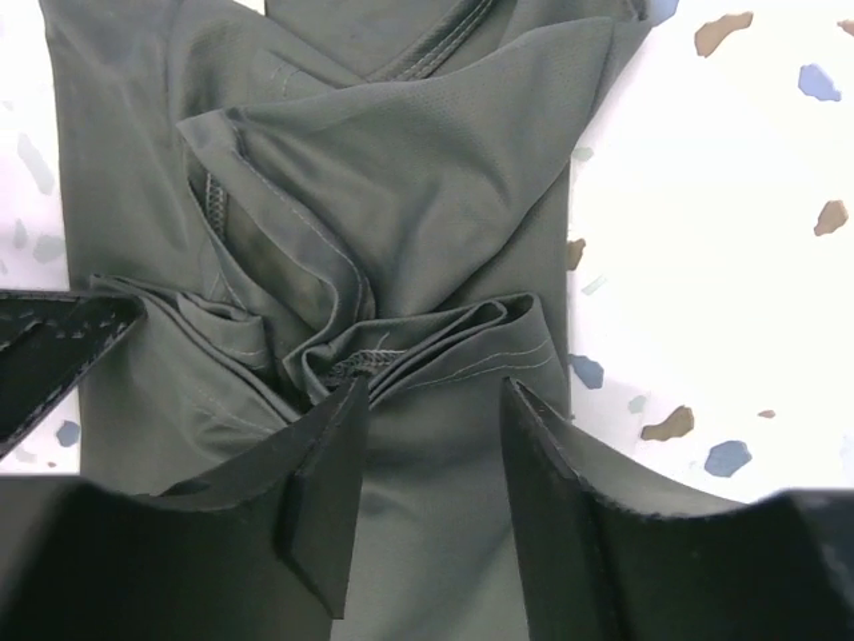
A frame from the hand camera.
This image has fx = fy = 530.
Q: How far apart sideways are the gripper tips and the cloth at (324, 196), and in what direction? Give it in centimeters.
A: Close to 4.2cm left.
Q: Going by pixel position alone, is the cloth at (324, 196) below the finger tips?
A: No.
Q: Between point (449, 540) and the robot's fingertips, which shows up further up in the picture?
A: In the picture, the robot's fingertips appear further up.
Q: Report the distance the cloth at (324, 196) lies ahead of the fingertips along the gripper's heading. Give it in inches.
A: Still 3.4in.
